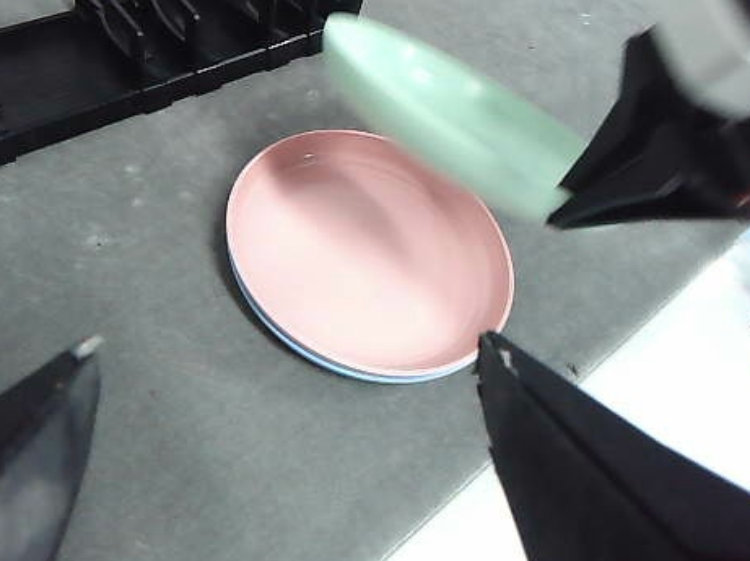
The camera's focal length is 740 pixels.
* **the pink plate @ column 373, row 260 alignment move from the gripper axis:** Right 5.7cm / down 16.3cm
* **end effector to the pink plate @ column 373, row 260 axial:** 36.1cm
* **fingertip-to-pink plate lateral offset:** Right 5.7cm
